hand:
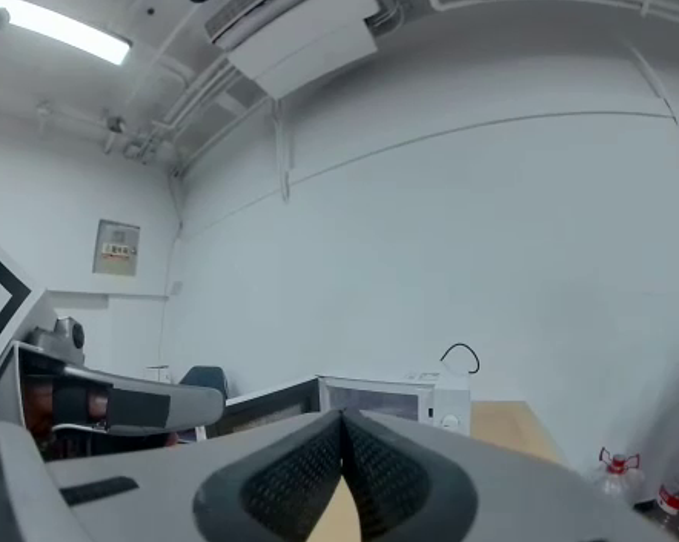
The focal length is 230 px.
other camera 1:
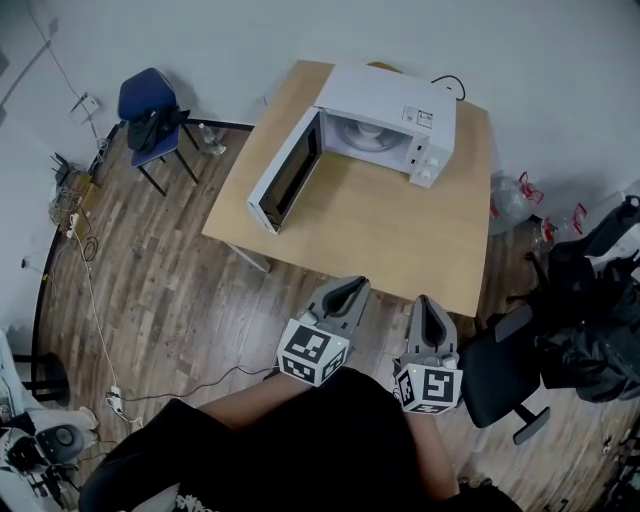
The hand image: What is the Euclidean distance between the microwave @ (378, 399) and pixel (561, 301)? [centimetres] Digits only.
86
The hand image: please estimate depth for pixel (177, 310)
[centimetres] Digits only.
214
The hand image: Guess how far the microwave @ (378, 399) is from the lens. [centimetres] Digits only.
58
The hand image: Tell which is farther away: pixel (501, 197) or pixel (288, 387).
pixel (501, 197)
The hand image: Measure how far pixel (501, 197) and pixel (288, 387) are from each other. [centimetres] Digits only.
115
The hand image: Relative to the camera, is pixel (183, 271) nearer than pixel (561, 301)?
No.
